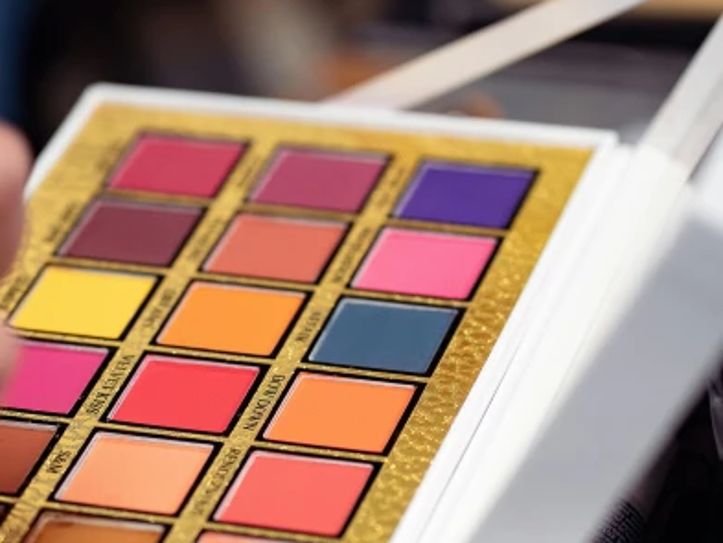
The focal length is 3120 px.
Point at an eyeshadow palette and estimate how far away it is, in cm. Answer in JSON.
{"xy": [205, 413], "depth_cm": 58.6}
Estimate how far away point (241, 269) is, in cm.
62.3
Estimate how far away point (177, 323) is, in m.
0.613
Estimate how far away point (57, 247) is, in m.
0.636
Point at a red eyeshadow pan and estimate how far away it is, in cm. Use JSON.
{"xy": [295, 494], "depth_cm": 56.7}
